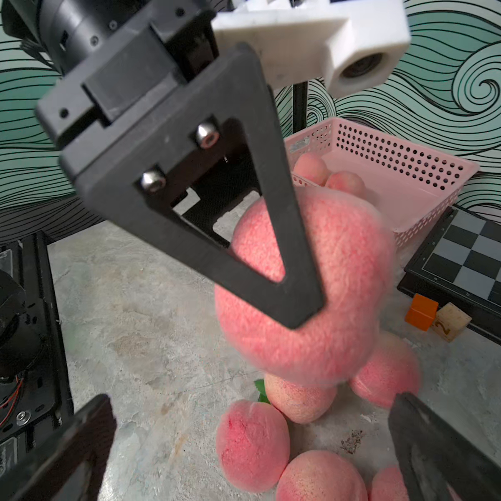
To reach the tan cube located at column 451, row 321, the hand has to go right.
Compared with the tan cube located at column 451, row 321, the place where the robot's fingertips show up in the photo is lower.
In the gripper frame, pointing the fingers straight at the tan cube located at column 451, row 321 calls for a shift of 25.5cm right and 14.8cm down.
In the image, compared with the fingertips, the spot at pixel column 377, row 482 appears lower.
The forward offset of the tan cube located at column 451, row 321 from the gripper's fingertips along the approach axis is 21.9cm.
